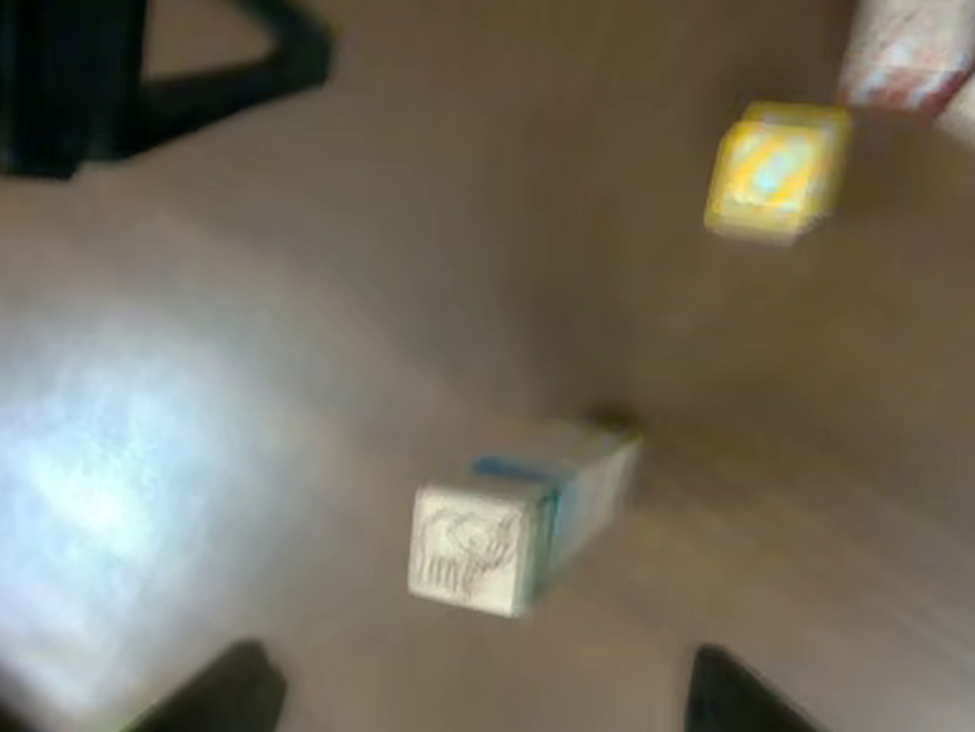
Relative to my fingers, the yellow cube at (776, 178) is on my right.
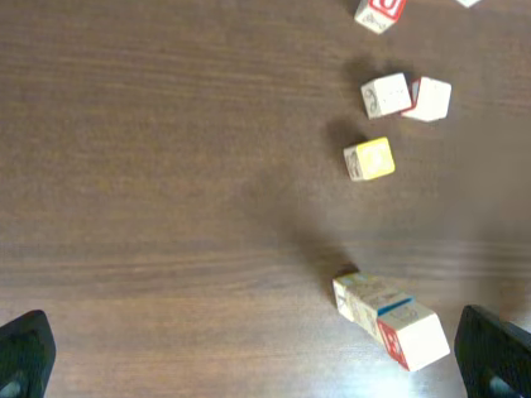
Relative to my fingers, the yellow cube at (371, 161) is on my right.
